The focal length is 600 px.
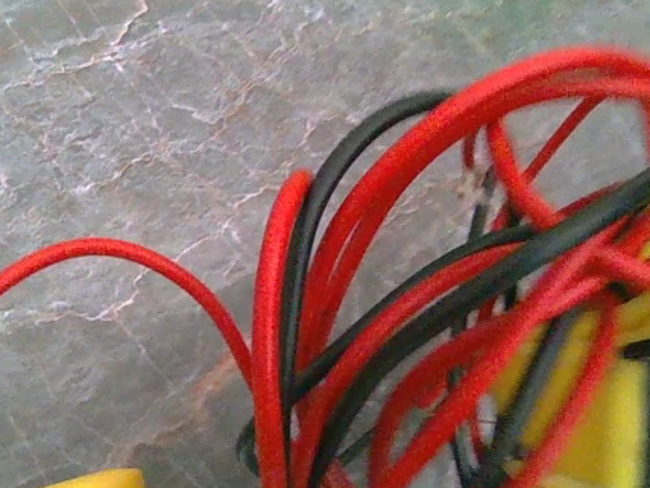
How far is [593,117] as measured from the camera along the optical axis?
0.247 meters

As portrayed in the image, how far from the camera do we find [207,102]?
171 millimetres

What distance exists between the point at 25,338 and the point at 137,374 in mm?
27

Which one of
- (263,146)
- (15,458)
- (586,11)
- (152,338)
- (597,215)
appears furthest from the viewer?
(586,11)

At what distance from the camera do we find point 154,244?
0.498ft

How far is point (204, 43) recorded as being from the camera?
17.6 cm

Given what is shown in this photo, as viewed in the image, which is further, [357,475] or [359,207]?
[357,475]

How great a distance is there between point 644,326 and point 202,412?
99mm

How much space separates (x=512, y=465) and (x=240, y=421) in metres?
0.080

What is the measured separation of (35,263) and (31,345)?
19mm

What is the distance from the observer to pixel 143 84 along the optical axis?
16.3cm

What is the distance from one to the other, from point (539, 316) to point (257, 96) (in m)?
0.127

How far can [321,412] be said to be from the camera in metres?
0.086

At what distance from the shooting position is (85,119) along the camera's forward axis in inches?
6.04

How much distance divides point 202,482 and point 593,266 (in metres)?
0.104

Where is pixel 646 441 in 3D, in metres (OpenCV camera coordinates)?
(0.051, 0.031, 0.094)

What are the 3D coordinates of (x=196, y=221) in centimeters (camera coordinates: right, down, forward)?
(-3.4, -0.6, 15.9)

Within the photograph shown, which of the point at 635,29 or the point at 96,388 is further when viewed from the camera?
the point at 635,29

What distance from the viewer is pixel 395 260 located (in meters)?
0.184

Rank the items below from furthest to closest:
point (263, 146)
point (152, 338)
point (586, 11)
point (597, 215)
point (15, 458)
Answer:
1. point (586, 11)
2. point (263, 146)
3. point (152, 338)
4. point (15, 458)
5. point (597, 215)

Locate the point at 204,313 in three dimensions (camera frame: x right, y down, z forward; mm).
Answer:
(-31, 18, 152)

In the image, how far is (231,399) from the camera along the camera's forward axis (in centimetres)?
14.9

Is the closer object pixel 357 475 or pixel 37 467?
pixel 37 467
